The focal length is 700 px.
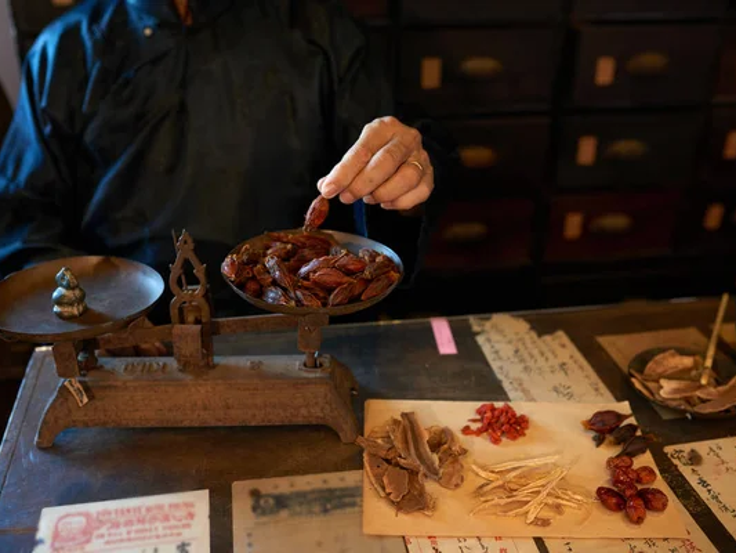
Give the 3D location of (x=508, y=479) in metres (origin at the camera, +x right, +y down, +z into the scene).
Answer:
(0.22, 0.31, 1.08)

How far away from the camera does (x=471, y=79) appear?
2.23 metres

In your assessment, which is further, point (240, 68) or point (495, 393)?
point (240, 68)

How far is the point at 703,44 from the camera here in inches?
92.3

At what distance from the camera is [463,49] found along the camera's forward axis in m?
2.19

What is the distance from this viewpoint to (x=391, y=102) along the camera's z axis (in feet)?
5.46

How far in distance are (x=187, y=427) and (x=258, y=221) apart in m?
0.60

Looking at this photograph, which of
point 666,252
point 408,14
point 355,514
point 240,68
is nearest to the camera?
point 355,514

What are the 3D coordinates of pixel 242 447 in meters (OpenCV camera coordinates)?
(-0.21, 0.28, 1.15)

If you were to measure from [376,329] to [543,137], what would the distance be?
3.99 ft

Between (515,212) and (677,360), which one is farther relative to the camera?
(515,212)

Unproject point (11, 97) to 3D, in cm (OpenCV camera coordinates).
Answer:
(-117, -59, 231)

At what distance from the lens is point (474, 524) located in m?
1.01

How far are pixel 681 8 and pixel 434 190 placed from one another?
1367 mm

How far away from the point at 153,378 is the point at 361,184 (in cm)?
47

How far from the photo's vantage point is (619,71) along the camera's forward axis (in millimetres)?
2328

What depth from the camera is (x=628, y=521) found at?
3.35 ft

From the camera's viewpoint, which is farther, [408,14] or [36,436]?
[408,14]

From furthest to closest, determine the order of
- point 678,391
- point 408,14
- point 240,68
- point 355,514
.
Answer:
1. point 408,14
2. point 240,68
3. point 678,391
4. point 355,514

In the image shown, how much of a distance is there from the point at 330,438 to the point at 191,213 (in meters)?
0.69

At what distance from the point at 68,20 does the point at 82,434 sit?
3.32 ft

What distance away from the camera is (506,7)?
7.11 ft

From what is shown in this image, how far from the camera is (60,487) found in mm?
1074
